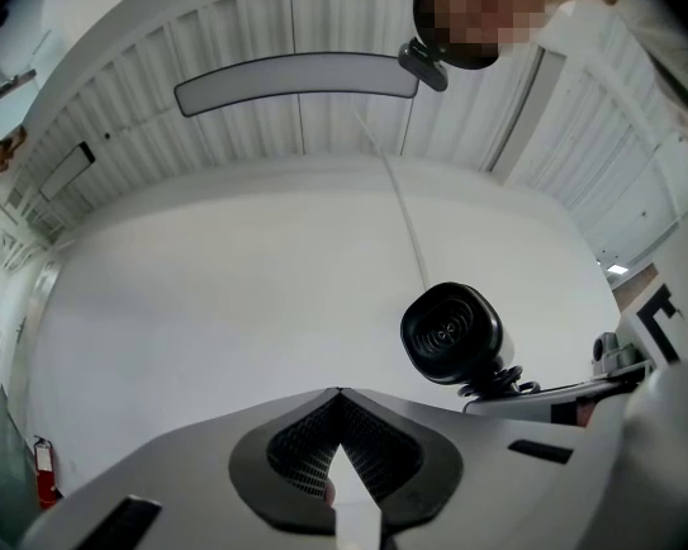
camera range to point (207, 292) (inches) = 25.7
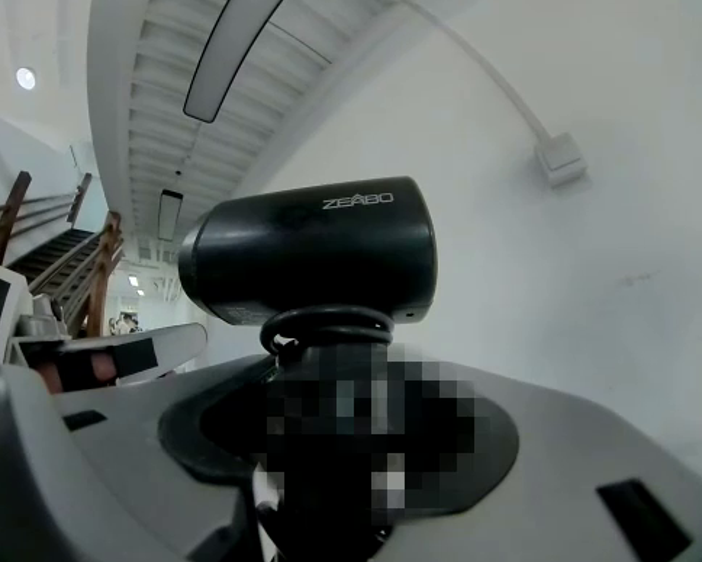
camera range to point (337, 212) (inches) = 3.7
